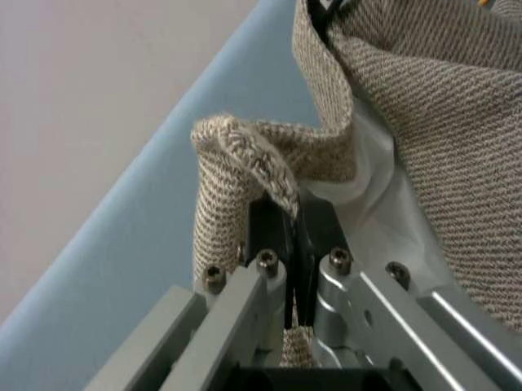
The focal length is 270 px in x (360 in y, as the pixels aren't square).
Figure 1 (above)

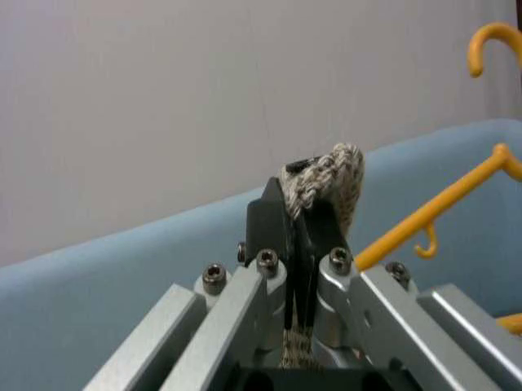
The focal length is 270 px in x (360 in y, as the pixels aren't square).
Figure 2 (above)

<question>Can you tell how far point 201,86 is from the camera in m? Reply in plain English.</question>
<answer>Looks like 0.703 m.</answer>
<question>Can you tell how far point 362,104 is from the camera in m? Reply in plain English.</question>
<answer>About 0.772 m from the camera.</answer>
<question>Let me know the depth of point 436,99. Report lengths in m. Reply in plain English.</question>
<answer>That's 0.808 m.</answer>
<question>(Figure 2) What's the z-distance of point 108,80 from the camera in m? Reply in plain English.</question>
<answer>Roughly 0.669 m from the viewpoint.</answer>
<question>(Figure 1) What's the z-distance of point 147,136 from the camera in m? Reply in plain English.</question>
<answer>About 0.637 m from the camera.</answer>
